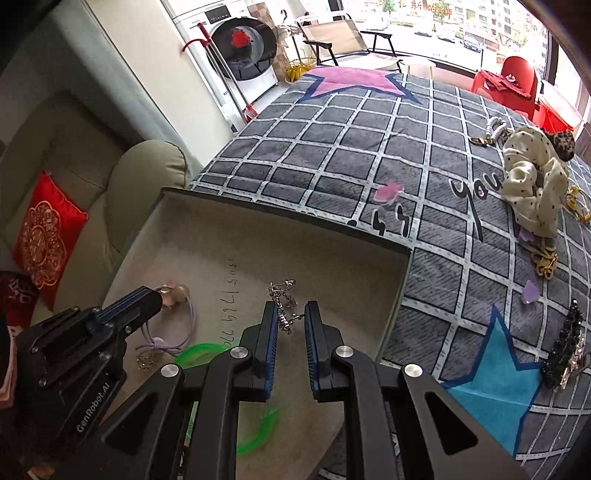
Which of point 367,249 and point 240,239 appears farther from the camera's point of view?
point 240,239

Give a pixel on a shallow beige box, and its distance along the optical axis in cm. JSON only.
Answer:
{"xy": [207, 217], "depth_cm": 17.2}

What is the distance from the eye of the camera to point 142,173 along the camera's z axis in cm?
38.7

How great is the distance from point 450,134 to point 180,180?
0.440m

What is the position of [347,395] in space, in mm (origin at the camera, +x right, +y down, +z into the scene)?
(20, 48, 64)

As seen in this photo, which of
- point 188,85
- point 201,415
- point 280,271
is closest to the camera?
point 201,415

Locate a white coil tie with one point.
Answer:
(494, 129)

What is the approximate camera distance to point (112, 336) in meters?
0.095

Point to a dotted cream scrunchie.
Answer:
(535,185)

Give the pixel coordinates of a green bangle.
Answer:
[199, 351]

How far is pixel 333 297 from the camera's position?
131 mm

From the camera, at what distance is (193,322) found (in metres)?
0.149

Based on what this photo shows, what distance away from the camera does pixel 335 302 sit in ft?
0.424

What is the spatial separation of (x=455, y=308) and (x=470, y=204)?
0.086 m

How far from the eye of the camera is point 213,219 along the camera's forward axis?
0.555 ft

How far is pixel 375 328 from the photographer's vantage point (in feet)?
0.381

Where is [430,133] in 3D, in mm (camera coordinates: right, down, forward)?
(144, -122, 175)

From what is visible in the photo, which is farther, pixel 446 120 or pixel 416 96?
pixel 416 96

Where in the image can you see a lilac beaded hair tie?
(173,293)

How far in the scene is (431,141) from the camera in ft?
0.557

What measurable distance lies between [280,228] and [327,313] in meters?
0.060

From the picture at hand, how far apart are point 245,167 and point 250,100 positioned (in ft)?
5.004

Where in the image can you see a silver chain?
(282, 294)
